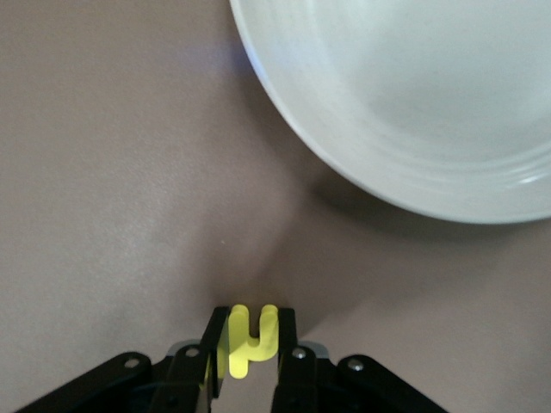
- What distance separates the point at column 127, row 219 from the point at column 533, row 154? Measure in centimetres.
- 17.8 cm
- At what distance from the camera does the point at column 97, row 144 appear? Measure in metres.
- 0.145 m
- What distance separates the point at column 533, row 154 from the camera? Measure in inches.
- 5.4 in
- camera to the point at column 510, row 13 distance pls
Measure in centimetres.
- 13.3 cm
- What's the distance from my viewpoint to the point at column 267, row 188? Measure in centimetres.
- 14.8 cm
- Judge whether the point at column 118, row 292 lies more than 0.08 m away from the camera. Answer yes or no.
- Yes
